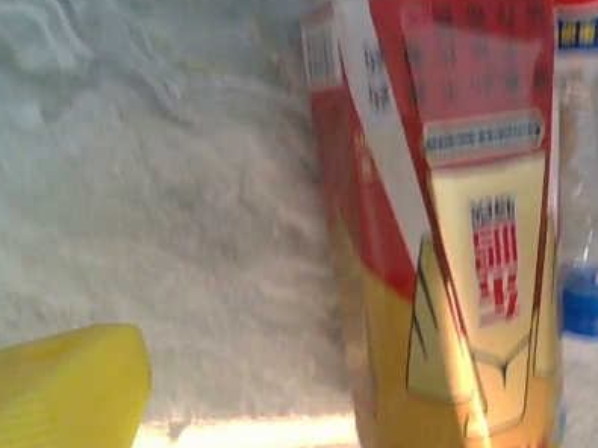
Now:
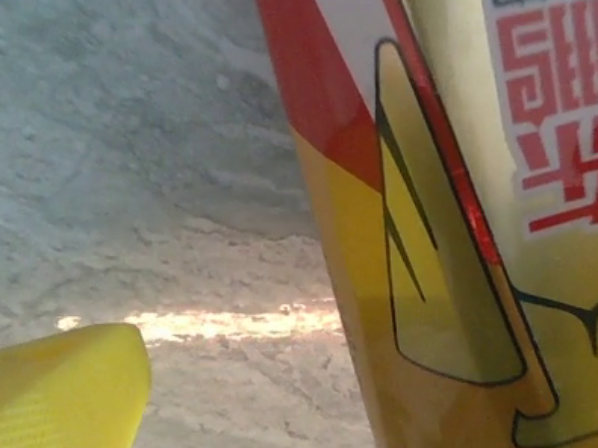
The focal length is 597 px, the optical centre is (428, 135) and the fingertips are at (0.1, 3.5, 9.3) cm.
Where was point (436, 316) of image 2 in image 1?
[431, 372]
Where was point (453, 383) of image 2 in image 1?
[435, 408]
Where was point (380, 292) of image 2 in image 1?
[402, 360]
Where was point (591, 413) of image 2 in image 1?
[501, 419]
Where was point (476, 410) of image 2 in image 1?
[445, 423]
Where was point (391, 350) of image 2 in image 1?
[402, 389]
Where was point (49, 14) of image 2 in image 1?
[179, 185]
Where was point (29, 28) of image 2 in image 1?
[165, 192]
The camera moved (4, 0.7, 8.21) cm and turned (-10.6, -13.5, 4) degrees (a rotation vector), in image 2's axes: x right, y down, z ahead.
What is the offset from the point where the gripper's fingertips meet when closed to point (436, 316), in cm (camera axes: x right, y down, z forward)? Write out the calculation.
Match in image 1: (431, 372)
Lens distortion: small
Corrected for the turn = (431, 372) rotated by (10.6, 13.5, -4) degrees = (583, 251)
Disparity in x = 583 - 436 = 147 px
Pixels from centre = 583 - 428 = 155 px
Depth = (focal length × move right - pixels from centre × move ahead) / disparity = (597 × 4 - 155 × 8.21) / 147 = (2388 - 1272.55) / 147 = 1115.45 / 147 = 7.6 cm
Right of the camera = (x - centre x) × depth / focal length = (436 - 428) × 7.6 / 597 = 0.1 cm
Down from the camera = (y - centre y) × depth / focal length = (316 - 135) × 7.6 / 597 = 2.3 cm
Offset = (right, down, depth) - fingertips = (0.1, 2.3, 7.6) - (0.1, 3.5, 9.3) = (0.0, -1.2, -1.7) cm
Is that point where the fingertips would close? maybe
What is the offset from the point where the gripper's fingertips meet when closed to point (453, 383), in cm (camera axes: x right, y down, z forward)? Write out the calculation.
Match in image 1: (435, 408)
Lens distortion: small
Corrected for the turn = (435, 408) rotated by (10.6, 13.5, -4) degrees = (589, 284)
Disparity in x = 589 - 453 = 136 px
Pixels from centre = 589 - 428 = 161 px
Depth = (focal length × move right - pixels from centre × move ahead) / disparity = (597 × 4 - 161 × 8.21) / 136 = (2388 - 1321.81) / 136 = 1066.19 / 136 = 7.8 cm
Right of the camera = (x - centre x) × depth / focal length = (453 - 428) × 7.8 / 597 = 0.3 cm
Down from the camera = (y - centre y) × depth / focal length = (383 - 135) × 7.8 / 597 = 3.2 cm
Offset = (right, down, depth) - fingertips = (0.3, 3.2, 7.8) - (0.1, 3.5, 9.3) = (0.2, -0.3, -1.5) cm
Is that point where the fingertips would close? yes
